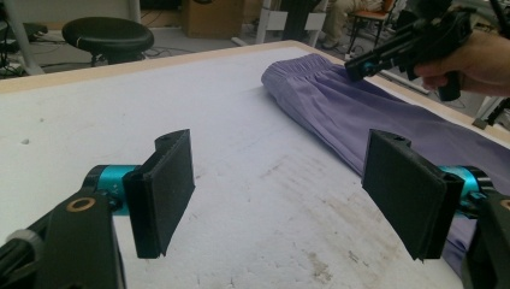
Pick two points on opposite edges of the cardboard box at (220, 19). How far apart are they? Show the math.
True size ≈ 56.3 cm
Edge pixels: (182, 19), (242, 19)
Size in pixels = 242 - 182 = 60 px
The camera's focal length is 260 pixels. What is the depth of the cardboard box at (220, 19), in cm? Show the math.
Depth = focal length × true size / size in pixels = 260 × 56.3 / 60 = 244.0 cm
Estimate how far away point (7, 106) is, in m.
0.253
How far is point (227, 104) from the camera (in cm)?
33.3
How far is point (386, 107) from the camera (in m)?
0.361
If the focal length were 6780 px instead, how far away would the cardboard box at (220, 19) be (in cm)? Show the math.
Depth = focal length × true size / size in pixels = 6780 × 56.3 / 60 = 6361.9 cm
